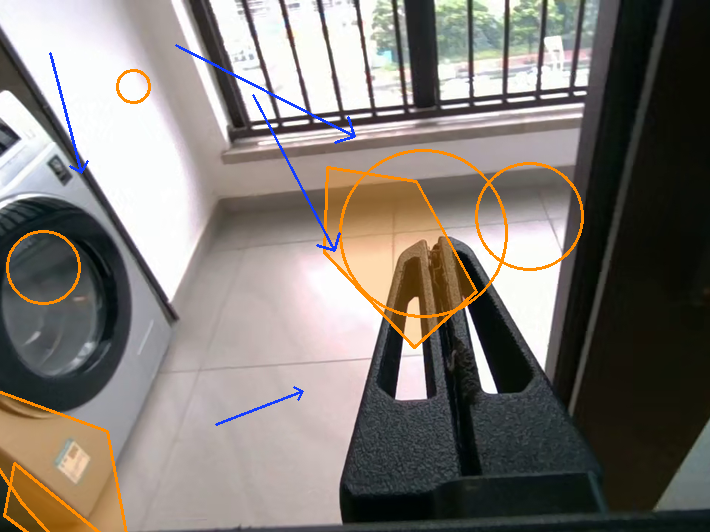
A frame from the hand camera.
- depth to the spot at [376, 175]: 1.99 m
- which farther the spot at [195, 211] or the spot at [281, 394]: the spot at [195, 211]
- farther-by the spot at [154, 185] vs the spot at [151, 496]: 0.43 m
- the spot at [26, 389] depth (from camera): 1.06 m
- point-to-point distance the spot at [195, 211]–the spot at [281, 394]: 0.93 m
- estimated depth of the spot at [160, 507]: 1.26 m
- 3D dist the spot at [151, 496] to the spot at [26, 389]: 0.44 m
